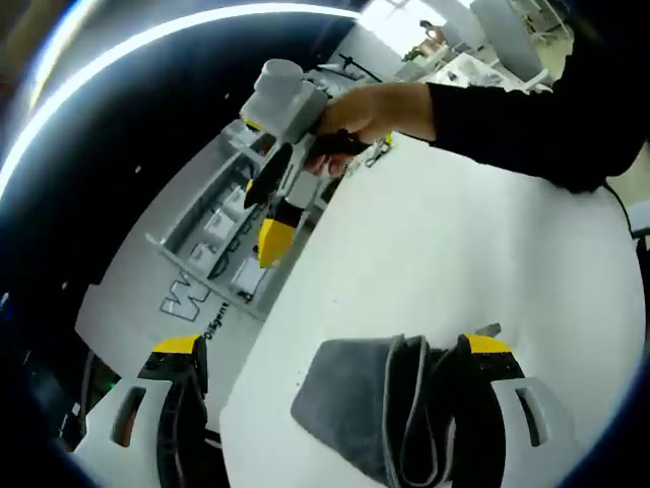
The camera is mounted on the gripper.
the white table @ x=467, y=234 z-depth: 11.3 inches.
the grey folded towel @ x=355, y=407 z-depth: 9.0 inches.
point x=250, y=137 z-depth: 97.6 inches.
